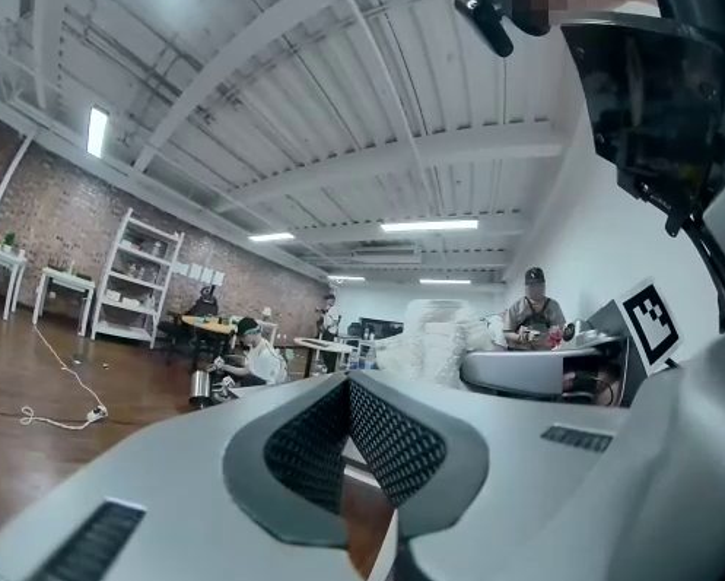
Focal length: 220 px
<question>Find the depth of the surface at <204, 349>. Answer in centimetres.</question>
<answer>333.8 centimetres</answer>
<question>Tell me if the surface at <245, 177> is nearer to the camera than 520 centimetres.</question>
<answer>Yes</answer>
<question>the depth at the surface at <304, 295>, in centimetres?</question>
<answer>549.0 centimetres</answer>
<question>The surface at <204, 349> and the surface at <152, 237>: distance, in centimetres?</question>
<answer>216.5 centimetres</answer>
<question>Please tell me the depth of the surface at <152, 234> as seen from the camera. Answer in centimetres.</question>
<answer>258.8 centimetres</answer>
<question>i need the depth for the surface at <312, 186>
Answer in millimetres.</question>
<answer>2502 millimetres</answer>
